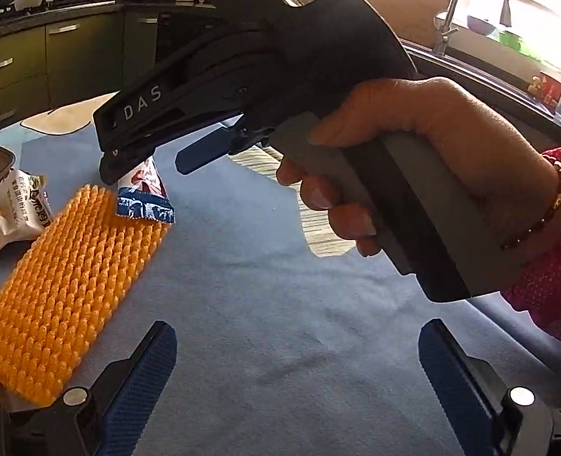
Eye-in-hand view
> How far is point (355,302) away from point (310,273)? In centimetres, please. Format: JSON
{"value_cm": 3.3}
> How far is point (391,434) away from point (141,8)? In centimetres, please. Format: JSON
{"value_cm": 158.6}
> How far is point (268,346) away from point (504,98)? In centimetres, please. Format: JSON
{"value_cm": 79.8}
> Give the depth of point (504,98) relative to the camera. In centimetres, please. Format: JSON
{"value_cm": 63.3}
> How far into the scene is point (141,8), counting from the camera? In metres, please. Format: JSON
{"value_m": 1.145}
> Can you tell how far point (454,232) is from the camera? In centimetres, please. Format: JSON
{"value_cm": 11.2}
